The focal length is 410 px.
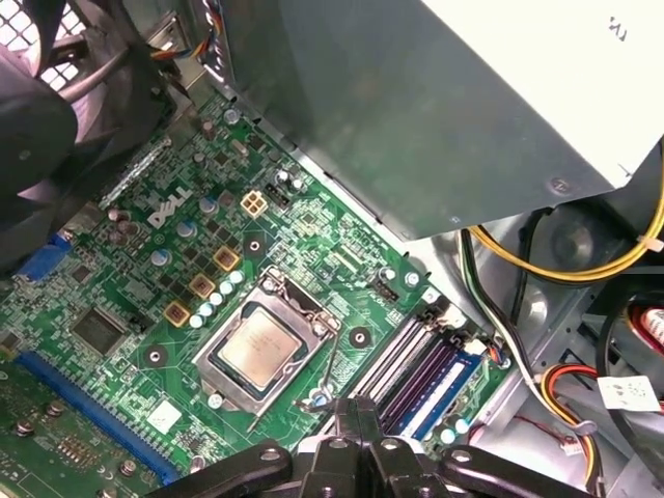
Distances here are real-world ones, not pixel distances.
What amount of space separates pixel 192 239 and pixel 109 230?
0.041 m

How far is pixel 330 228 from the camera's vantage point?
0.742 ft

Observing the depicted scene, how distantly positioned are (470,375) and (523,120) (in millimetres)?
137

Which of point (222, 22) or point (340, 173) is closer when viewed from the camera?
point (222, 22)

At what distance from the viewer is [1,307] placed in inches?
7.83

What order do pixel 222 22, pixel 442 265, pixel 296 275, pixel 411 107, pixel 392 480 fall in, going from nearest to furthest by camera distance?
pixel 392 480
pixel 411 107
pixel 222 22
pixel 296 275
pixel 442 265

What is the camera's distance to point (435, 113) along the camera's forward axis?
117 mm

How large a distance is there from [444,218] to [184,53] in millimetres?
131

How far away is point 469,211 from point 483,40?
0.234 feet

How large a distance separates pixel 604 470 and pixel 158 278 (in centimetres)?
28.2

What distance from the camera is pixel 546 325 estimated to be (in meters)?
0.253

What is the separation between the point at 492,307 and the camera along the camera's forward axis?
0.234m

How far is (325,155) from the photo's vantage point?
212 mm

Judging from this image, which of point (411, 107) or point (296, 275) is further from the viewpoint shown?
point (296, 275)

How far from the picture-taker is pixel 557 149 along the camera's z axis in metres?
0.095

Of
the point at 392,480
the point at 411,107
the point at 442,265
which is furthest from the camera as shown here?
the point at 442,265

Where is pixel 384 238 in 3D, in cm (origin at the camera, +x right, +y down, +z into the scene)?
(3.0, -0.9, 23.7)

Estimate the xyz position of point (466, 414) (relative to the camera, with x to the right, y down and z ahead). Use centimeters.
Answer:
(7.6, 9.1, 23.1)

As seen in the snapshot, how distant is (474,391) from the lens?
233mm

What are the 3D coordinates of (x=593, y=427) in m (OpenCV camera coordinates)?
(0.133, 0.088, 0.206)

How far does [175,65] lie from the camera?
18.5cm

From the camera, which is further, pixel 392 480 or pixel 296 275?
pixel 296 275

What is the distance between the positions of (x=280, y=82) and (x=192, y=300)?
0.381 feet
